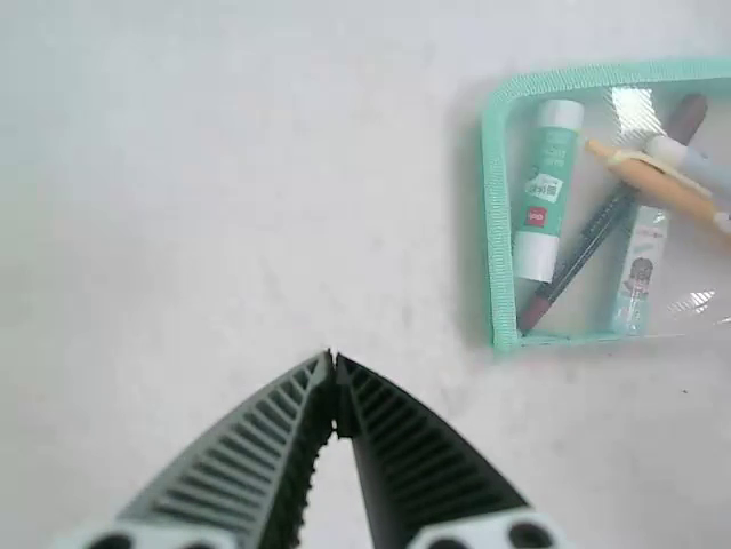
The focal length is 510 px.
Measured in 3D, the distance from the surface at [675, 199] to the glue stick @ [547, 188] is 6.3 centimeters.
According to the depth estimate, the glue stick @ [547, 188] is 26.5 centimeters from the camera.
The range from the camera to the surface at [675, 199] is 26.1 centimeters.
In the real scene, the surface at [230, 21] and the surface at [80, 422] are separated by 23.1 centimeters, point to point.
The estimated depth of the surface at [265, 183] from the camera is 27.6 centimeters.
